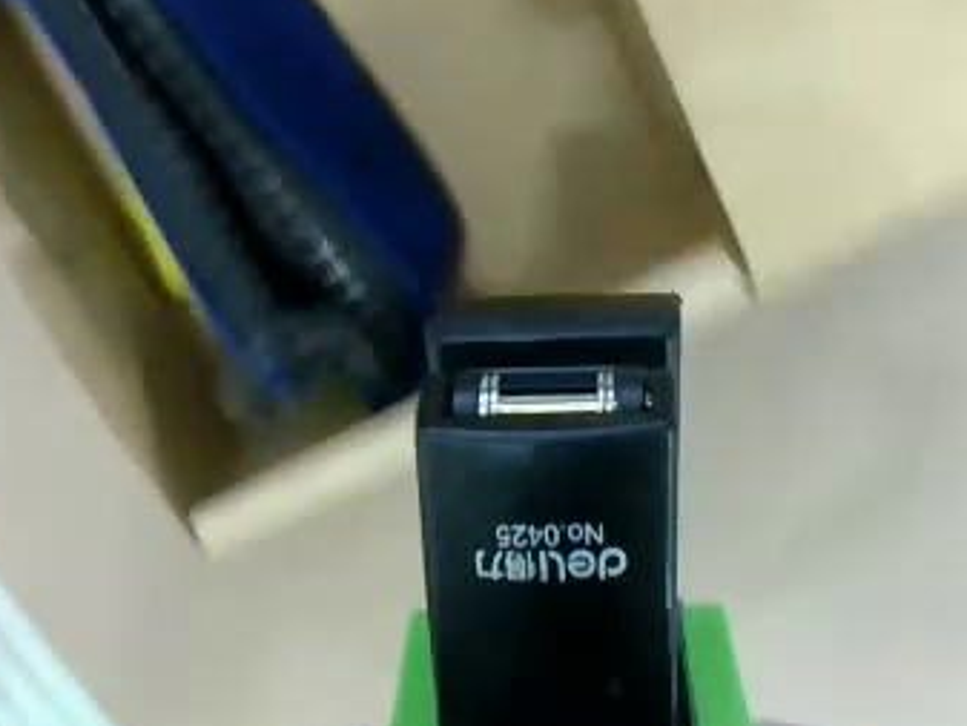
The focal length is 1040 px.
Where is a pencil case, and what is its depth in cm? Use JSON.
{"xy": [182, 99], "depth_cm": 22.7}
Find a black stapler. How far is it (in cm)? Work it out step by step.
Position in the image: (549, 500)
Endpoints: (433, 655), (682, 650)
Apparent size = √((682 - 433)² + (655 - 650)²) = 249 px
Actual size ≈ 2.6 cm
Distance = focal length · actual size / apparent size = 1040 · 2.6 / 249 = 10.9 cm
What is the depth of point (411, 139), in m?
0.34
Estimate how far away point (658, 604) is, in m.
0.10
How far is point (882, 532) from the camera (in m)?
0.41
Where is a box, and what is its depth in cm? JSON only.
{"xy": [503, 15], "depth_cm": 32.4}
